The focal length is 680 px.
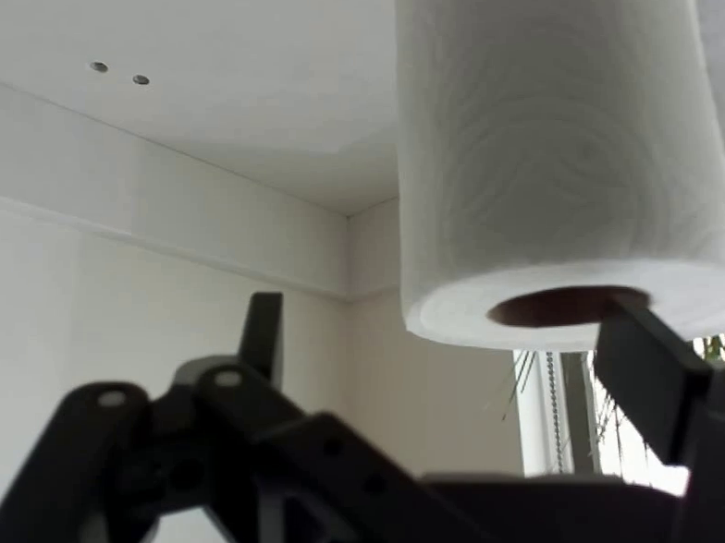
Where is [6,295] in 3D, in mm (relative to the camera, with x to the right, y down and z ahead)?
(-291, 20, 535)

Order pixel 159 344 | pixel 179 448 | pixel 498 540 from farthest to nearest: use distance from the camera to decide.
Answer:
pixel 159 344, pixel 179 448, pixel 498 540

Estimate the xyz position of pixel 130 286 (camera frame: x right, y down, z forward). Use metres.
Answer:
(-0.218, 0.014, 0.623)

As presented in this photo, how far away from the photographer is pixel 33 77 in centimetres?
54.3

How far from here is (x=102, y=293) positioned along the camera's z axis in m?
0.599

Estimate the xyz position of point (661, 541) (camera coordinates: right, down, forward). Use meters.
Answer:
(0.037, 0.033, 0.088)

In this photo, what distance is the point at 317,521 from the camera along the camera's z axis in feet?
0.281

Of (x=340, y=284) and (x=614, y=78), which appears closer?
(x=614, y=78)

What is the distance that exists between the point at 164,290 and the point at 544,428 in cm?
38.4

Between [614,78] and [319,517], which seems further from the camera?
[614,78]

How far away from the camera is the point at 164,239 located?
2.105 feet

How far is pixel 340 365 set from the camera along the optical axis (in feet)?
2.591

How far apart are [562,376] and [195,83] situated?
0.429 meters

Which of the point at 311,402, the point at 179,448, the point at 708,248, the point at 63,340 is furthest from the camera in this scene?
the point at 311,402

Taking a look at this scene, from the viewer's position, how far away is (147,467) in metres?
0.110

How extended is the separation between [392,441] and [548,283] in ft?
2.005

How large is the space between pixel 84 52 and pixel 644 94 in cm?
47.4

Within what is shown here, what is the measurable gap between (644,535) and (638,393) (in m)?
0.064

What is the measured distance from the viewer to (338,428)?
0.097m

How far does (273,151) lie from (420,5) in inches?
19.84

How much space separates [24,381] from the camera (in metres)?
0.534

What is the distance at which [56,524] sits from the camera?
8.2cm
